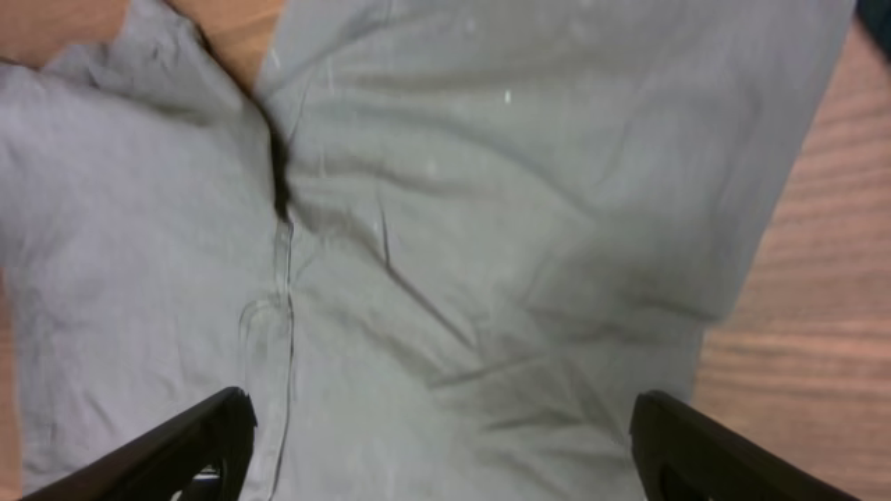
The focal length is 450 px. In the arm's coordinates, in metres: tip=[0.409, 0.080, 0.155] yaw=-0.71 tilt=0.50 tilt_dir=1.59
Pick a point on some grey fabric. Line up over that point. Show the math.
Grey fabric: pixel (543, 144)
Where the gripper would land: (544, 293)
Error right in the picture ≈ -0.002 m
Error up in the picture ≈ 0.082 m
Picture right, in the arm's axes = (cos(yaw), sin(yaw)) = (cos(-0.71), sin(-0.71)) = (0.758, -0.652)
Picture up, in the arm's axes = (-sin(yaw), cos(yaw)) = (0.652, 0.758)
Move = error right · picture right + error up · picture up = -0.002 · (0.758, -0.652) + 0.082 · (0.652, 0.758) = (0.052, 0.063) m
Target = tip + move = (0.409, 0.080) + (0.052, 0.063) = (0.461, 0.143) m
Length of the move = √(0.052² + 0.063²) = 0.082 m
Lined up before moving (within 0.02 m)? 0.082 ≥ 0.02, so no
